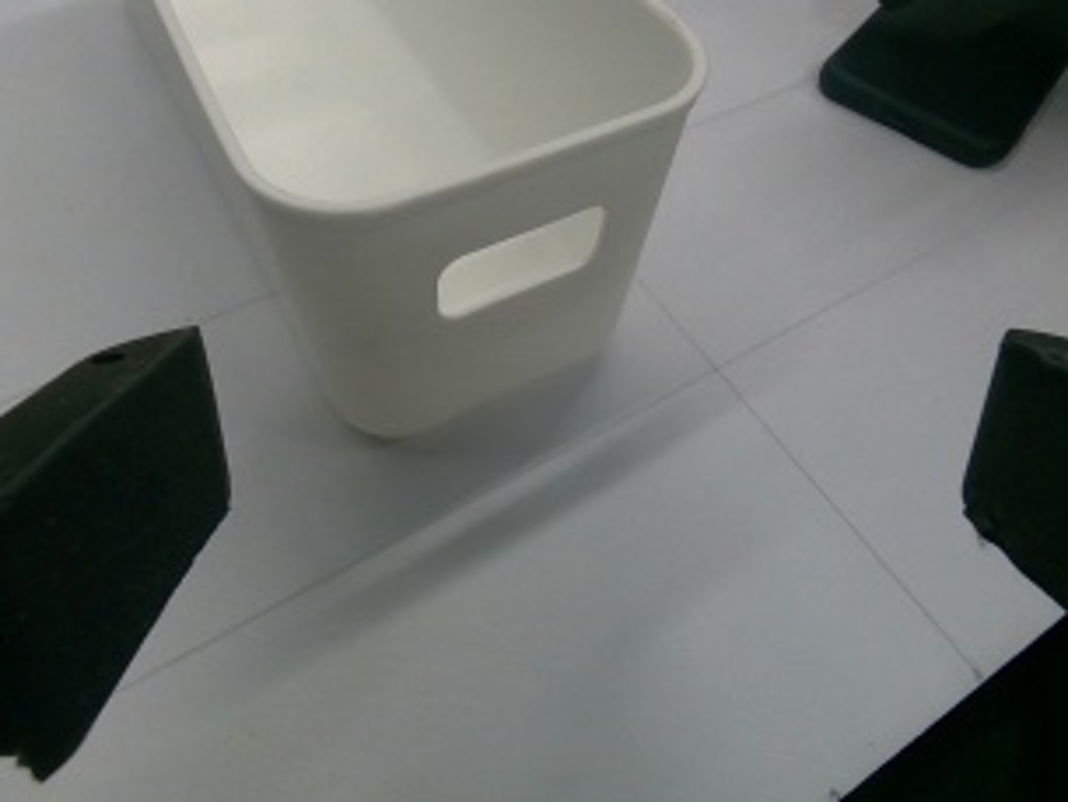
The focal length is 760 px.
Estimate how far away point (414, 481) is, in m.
0.206
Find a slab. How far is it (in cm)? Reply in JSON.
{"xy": [964, 71], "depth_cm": 30.0}
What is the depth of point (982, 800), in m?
0.174
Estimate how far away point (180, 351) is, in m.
0.080
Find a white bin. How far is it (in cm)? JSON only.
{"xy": [449, 194], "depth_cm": 13.4}
